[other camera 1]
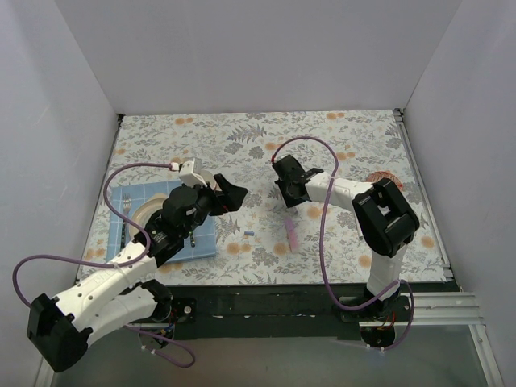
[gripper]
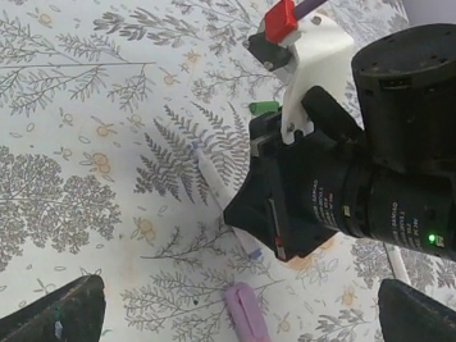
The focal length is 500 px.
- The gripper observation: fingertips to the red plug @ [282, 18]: 0.178 m
